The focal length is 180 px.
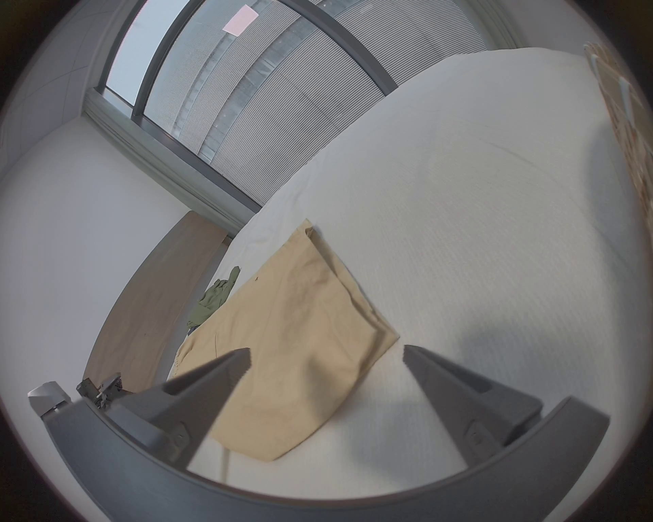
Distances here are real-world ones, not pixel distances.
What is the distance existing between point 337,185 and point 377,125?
0.246m

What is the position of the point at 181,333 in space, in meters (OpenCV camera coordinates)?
(-0.855, 0.424, 0.814)

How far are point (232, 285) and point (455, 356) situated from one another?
53.1 cm

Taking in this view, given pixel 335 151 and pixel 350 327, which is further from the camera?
pixel 335 151

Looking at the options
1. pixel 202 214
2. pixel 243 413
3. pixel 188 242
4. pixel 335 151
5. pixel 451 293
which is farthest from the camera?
pixel 202 214

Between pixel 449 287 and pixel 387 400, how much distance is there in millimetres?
71

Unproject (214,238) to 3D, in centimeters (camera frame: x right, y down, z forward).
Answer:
(-90.3, -19.4, 127.5)

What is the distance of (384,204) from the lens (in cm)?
17.4

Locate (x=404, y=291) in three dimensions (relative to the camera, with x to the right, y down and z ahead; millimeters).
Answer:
(52, 19, 107)

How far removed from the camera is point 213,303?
485mm

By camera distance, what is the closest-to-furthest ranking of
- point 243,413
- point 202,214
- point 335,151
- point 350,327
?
point 350,327
point 243,413
point 335,151
point 202,214

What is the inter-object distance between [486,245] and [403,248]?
0.058 m

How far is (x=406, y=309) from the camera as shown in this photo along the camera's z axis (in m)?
0.100

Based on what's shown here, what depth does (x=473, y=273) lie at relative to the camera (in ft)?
0.258

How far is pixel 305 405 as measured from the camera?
105mm

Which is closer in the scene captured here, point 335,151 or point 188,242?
point 335,151

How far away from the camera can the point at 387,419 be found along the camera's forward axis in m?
0.069

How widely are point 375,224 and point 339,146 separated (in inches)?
20.51

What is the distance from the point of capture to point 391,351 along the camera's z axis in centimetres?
9.1

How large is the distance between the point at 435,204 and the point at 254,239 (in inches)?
23.64

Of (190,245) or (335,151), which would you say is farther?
(190,245)

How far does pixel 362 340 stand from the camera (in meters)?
0.107

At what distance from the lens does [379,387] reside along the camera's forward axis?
83 millimetres
